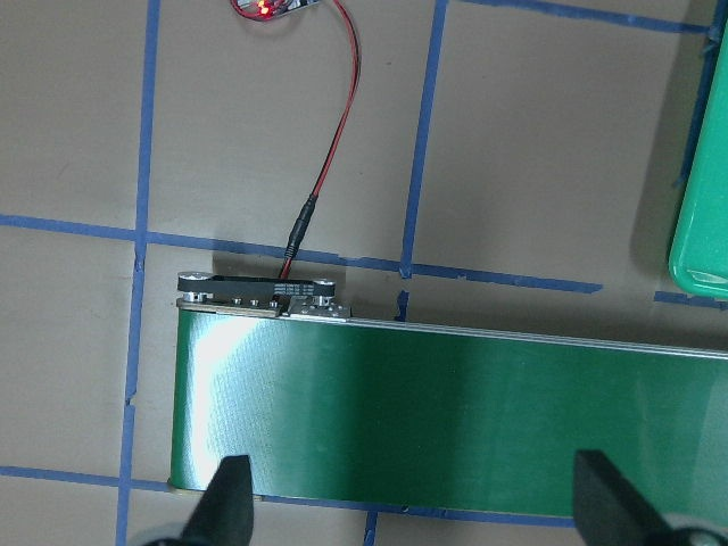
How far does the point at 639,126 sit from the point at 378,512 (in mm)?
435

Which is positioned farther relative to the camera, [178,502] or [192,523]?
[178,502]

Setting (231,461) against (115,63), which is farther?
(115,63)

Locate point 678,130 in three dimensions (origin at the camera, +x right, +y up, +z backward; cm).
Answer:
(28.0, 13.1, -47.3)

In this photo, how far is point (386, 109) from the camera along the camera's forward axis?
0.462 metres

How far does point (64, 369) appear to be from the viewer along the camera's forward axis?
48.6cm

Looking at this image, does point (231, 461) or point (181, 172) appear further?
point (181, 172)

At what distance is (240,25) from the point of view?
44.8 centimetres

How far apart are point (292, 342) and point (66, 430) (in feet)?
0.835

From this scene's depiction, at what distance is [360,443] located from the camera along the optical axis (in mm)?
429

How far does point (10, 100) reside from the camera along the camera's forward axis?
1.479 ft

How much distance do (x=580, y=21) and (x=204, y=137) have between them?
1.123 ft

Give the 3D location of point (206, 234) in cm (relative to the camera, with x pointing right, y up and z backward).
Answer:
(-14.4, 3.6, -47.3)

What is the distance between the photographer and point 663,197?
0.482 meters

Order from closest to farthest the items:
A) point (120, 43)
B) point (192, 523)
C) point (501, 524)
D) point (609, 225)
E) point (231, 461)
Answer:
point (192, 523), point (231, 461), point (120, 43), point (609, 225), point (501, 524)

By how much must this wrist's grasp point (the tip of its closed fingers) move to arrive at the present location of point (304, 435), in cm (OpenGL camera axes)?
(-6.3, -7.2, -26.7)

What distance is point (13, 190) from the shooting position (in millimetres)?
462

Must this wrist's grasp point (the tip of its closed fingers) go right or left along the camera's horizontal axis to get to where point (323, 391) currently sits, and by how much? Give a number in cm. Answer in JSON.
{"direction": "left", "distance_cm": 4.7}

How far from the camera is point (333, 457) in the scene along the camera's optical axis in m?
0.431

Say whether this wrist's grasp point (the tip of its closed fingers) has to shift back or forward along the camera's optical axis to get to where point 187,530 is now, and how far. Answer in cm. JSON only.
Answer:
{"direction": "back", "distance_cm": 4.8}

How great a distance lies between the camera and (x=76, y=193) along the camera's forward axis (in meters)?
0.464

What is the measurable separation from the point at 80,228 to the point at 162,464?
23.3 centimetres

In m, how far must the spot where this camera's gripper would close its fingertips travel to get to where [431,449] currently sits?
0.287

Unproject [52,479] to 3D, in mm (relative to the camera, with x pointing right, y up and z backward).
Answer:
(-300, -195, -502)

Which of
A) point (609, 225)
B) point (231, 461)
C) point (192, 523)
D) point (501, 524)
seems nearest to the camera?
point (192, 523)

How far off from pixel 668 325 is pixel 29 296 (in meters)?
0.592

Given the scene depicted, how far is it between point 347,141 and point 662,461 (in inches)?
15.05
